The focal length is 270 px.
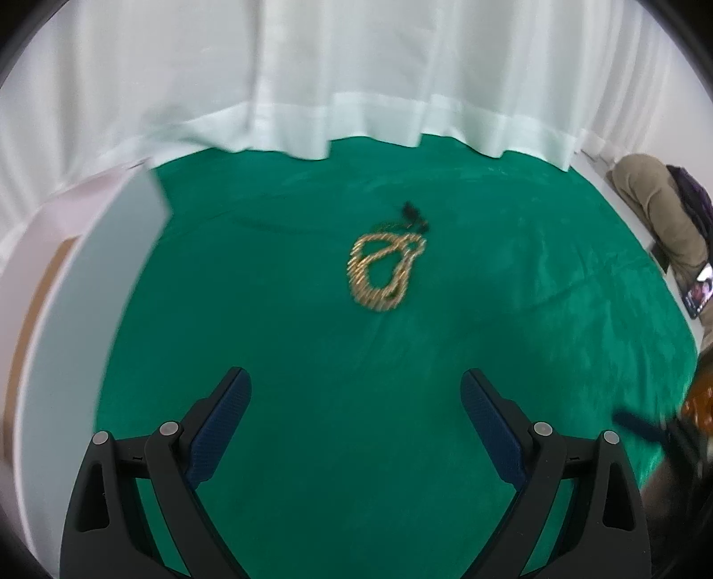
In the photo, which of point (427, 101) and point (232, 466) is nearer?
point (232, 466)

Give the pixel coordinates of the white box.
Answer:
(67,311)

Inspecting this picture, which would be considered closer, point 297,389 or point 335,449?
point 335,449

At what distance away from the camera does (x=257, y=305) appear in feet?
0.809

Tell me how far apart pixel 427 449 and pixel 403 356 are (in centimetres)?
8.0

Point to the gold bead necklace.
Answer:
(383, 275)

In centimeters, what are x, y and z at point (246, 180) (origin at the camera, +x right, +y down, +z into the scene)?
(-15.9, -17.0, 36.3)

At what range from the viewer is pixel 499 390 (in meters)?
0.204

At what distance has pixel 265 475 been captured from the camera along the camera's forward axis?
164 millimetres

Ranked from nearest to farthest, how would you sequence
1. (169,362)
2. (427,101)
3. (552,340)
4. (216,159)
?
(169,362) < (552,340) < (427,101) < (216,159)

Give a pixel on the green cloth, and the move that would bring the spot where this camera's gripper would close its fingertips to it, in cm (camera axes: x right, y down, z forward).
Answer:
(312, 445), offset (-3.0, 7.7, 5.0)

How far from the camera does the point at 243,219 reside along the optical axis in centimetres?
31.4

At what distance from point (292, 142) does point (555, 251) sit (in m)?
0.427

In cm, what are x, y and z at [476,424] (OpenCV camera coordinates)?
(4.7, 5.0, 9.0)

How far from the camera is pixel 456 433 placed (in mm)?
186

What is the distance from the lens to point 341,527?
0.472 ft

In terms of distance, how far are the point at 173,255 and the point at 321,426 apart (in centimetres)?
25.9

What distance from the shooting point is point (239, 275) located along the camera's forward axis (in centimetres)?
26.6

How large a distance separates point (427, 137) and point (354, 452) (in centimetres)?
52.6

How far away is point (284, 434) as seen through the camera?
0.184 m
